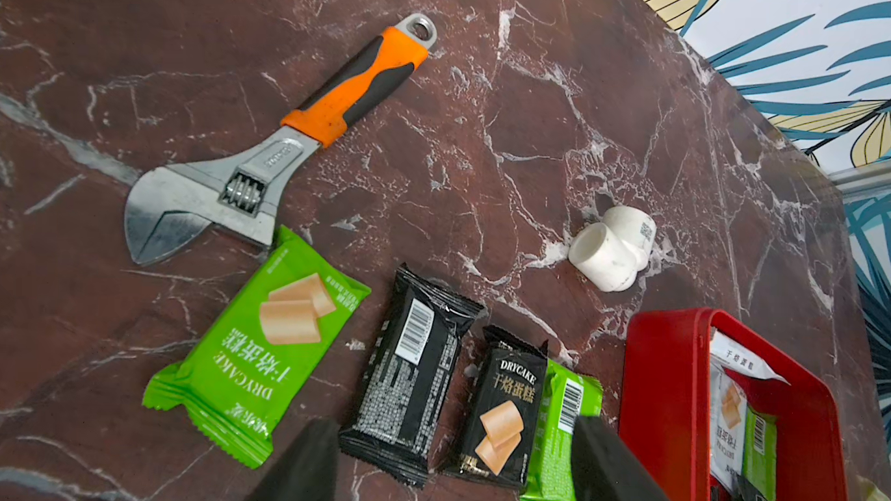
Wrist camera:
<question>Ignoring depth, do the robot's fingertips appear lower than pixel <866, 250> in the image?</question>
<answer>Yes.</answer>
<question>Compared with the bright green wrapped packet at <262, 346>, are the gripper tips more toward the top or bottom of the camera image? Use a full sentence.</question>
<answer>The gripper tips are closer to the bottom edge than the bright green wrapped packet at <262, 346>.</answer>
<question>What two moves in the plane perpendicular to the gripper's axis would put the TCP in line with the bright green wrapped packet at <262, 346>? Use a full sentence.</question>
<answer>It's 7.9 cm left and 4.9 cm down in the gripper's frame.</answer>
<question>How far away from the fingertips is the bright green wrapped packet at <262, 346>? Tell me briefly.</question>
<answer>I estimate 11.7 cm.</answer>
